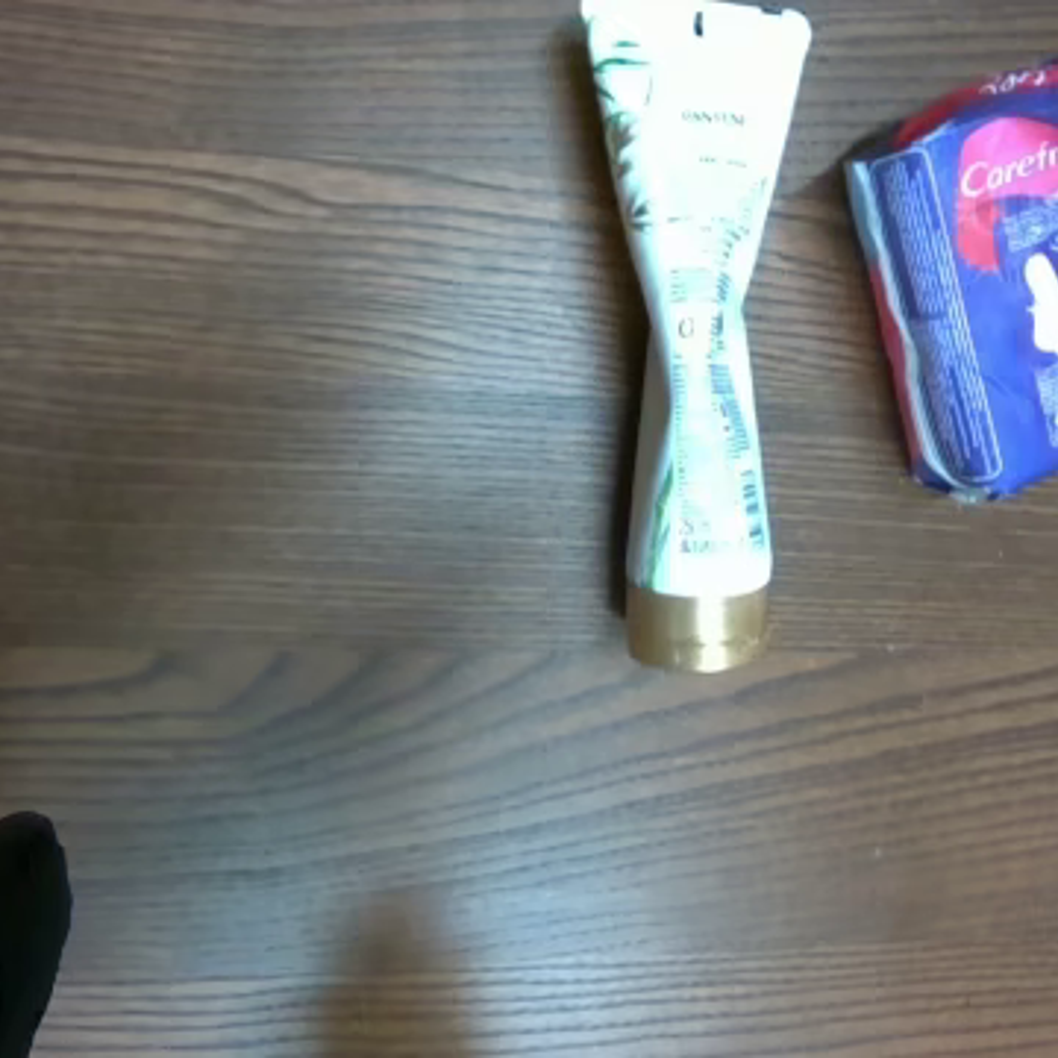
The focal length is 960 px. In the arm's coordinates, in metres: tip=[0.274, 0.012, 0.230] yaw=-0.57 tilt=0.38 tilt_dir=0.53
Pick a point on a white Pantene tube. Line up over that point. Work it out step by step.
White Pantene tube: at (695, 60)
Where the gripper would land: (423, 550)
Error right in the image ≈ 0.080 m
Error up in the image ≈ 0.153 m
Image right, in the arm's axes = (cos(yaw), sin(yaw)) = (cos(-0.57), sin(-0.57)) = (0.842, -0.540)
Image up, in the arm's axes = (-sin(yaw), cos(yaw)) = (0.540, 0.842)
Move = error right · image right + error up · image up = 0.080 · (0.842, -0.540) + 0.153 · (0.540, 0.842) = (0.150, 0.086) m
Goal = tip + move = (0.274, 0.012) + (0.150, 0.086) = (0.424, 0.098) m
Length of the move = √(0.150² + 0.086²) = 0.173 m
Lined up already (within 0.02 m)? 0.173 ≥ 0.02, so no
